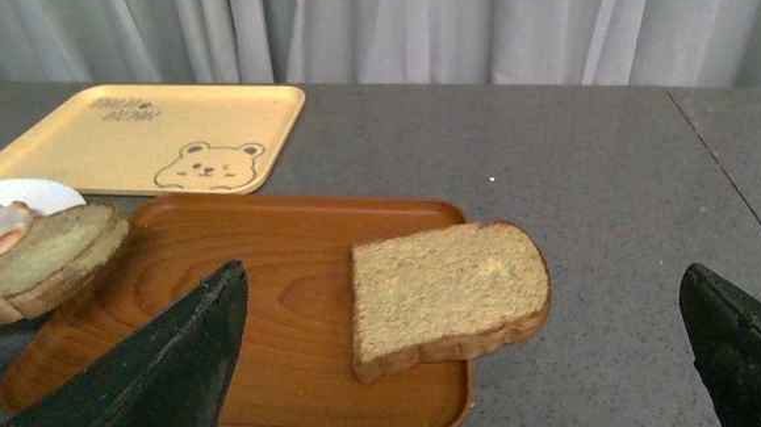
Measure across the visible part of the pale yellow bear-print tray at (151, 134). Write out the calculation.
Actual size ≈ 32.1 cm
Edges: (15, 139), (285, 141)
Apparent size = √((285 − 15)² + (141 − 139)²) = 270 px
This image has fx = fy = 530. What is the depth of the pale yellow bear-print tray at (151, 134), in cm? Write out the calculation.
Distance from the camera = focal length × actual size ÷ apparent size = 530 × 32.1 ÷ 270 = 63.0 cm
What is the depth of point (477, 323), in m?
0.349
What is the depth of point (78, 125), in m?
0.645
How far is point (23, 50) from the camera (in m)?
0.743
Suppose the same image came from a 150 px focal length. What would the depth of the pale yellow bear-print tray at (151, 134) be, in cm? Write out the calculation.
Distance from the camera = focal length × actual size ÷ apparent size = 150 × 32.1 ÷ 270 = 17.8 cm
